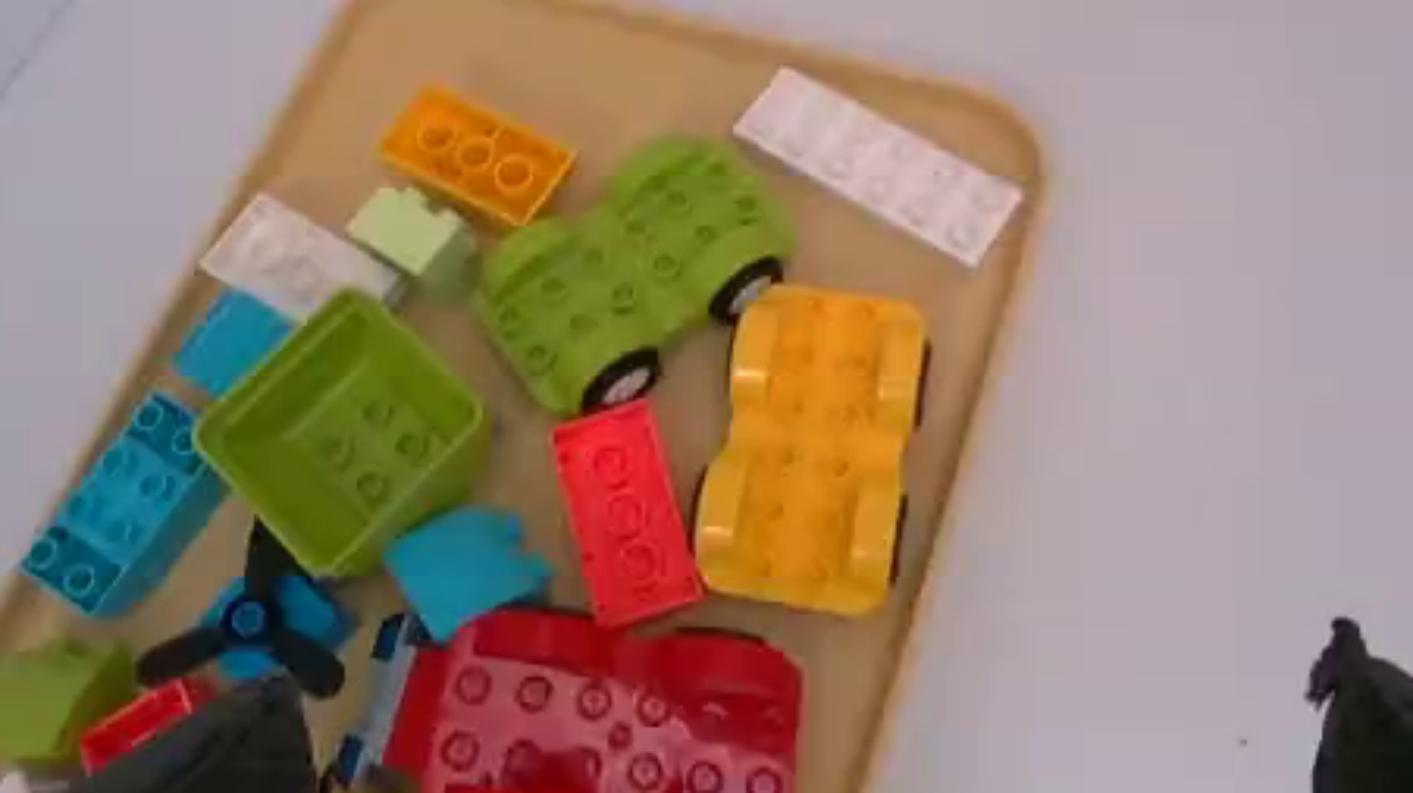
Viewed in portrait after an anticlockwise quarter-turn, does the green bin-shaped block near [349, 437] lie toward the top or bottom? bottom
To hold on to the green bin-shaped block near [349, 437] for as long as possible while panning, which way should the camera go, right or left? left
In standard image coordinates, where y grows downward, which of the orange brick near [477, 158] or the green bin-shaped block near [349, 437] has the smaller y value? the orange brick
